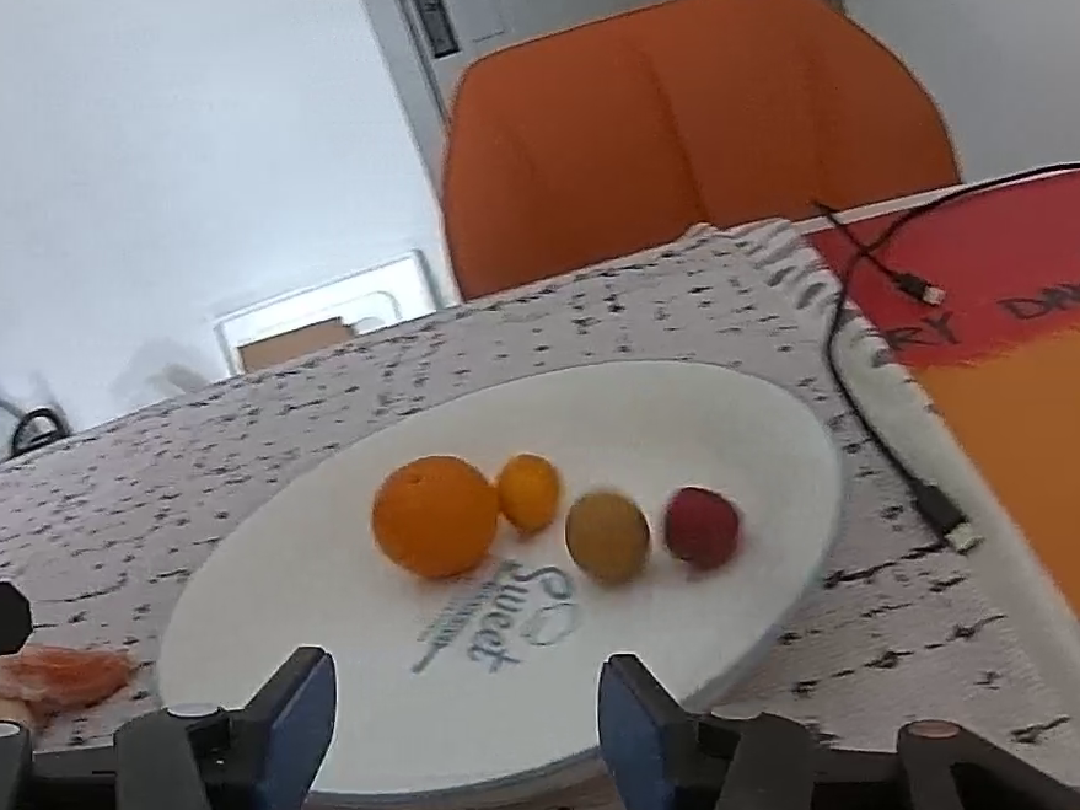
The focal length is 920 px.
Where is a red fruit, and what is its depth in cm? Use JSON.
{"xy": [698, 524], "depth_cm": 25.0}
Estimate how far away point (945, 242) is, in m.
0.445
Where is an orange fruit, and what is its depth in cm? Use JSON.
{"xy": [433, 519], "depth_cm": 28.9}
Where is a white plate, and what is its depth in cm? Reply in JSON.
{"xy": [460, 702], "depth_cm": 24.7}
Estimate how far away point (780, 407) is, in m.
0.263
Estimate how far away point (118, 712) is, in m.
0.303
